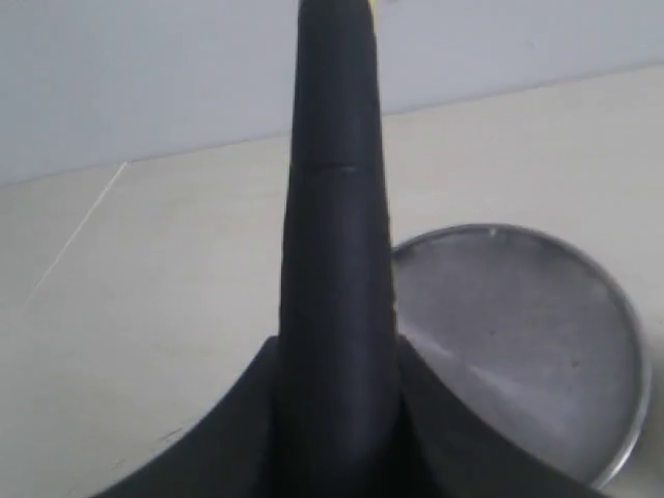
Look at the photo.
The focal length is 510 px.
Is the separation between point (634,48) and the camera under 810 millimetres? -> Yes.
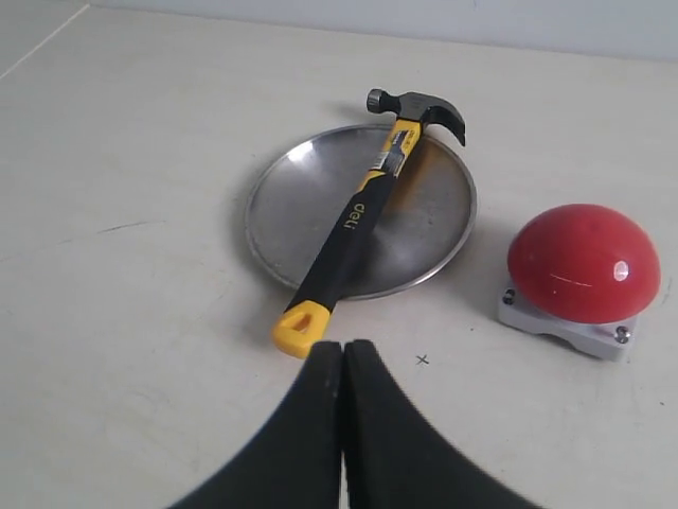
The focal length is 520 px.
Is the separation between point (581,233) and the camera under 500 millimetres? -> Yes.
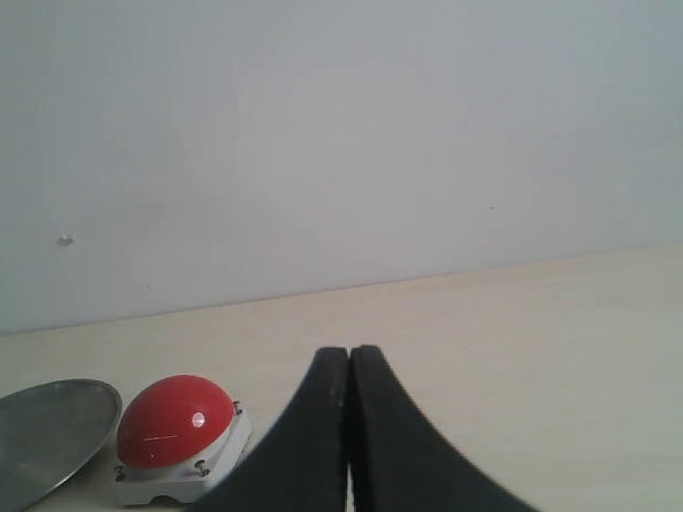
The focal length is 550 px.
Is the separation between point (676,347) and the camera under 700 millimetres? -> Yes.
